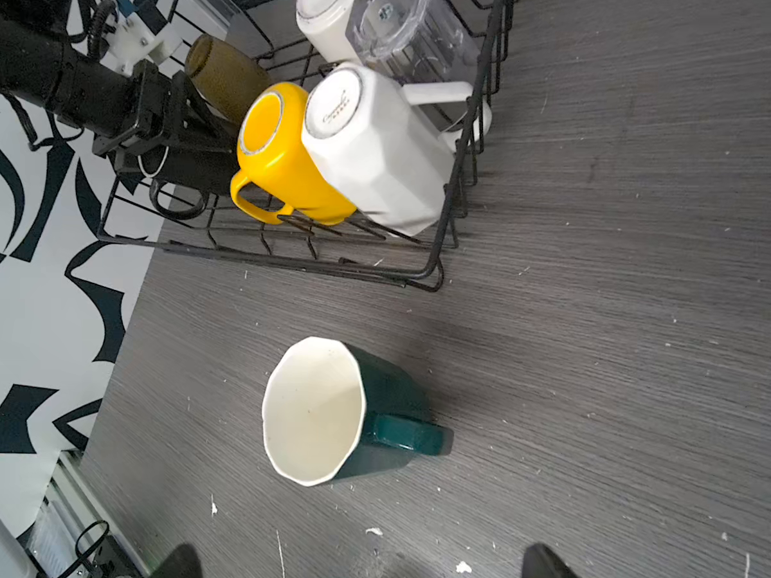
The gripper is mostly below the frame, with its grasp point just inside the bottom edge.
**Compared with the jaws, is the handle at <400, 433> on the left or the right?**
right

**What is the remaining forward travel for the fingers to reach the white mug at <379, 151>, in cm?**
roughly 22.1 centimeters

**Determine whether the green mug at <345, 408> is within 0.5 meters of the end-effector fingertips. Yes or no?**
yes

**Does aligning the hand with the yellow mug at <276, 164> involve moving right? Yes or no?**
no

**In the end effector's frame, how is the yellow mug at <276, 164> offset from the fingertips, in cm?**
left 7.2 centimeters, then up 3.8 centimeters, then forward 27.8 centimeters

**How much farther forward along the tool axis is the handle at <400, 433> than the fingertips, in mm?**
roughly 126 millimeters

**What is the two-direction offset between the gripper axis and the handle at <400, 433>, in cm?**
right 1.7 centimeters, then down 7.4 centimeters

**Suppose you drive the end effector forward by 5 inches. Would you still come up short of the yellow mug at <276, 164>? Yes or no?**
yes

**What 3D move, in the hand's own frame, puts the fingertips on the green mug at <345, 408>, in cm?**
left 2.0 centimeters, then down 12.4 centimeters, then forward 21.1 centimeters

